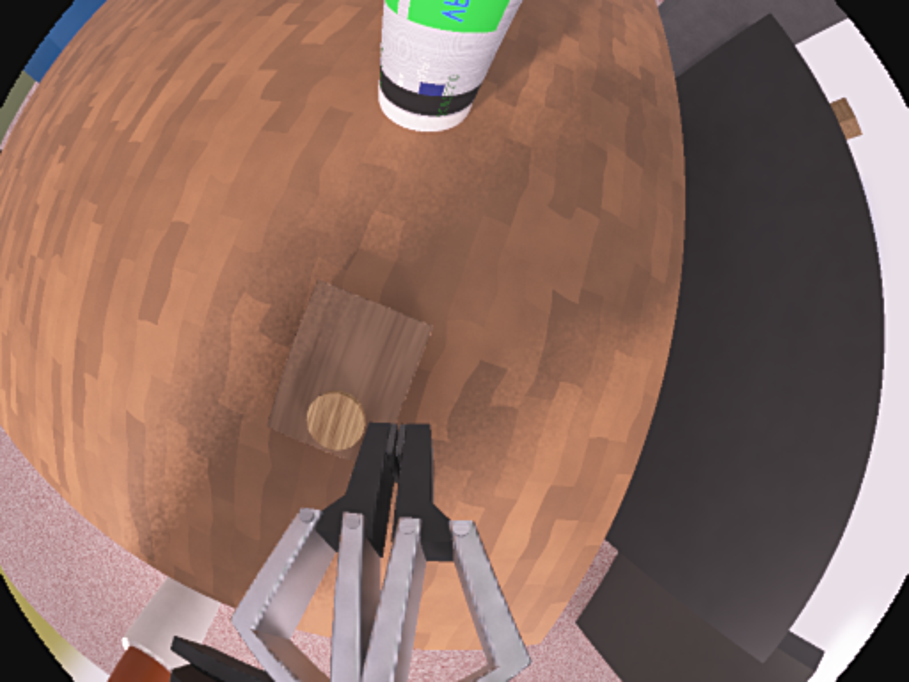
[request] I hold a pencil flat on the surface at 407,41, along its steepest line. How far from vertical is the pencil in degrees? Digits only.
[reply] 0
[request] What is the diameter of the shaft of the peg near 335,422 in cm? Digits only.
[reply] 3
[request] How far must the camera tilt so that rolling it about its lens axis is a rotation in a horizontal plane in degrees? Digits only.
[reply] 12
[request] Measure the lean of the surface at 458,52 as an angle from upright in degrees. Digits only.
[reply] 0
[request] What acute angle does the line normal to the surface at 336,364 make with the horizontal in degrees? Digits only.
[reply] 90
